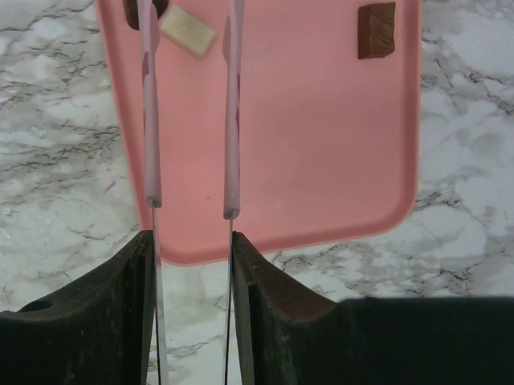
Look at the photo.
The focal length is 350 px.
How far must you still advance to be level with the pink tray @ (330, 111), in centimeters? About 13.7cm
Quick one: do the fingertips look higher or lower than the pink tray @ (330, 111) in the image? Lower
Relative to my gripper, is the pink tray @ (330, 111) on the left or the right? Right
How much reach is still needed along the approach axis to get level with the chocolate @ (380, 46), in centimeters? About 15.3cm
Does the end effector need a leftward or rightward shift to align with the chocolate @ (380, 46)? Right
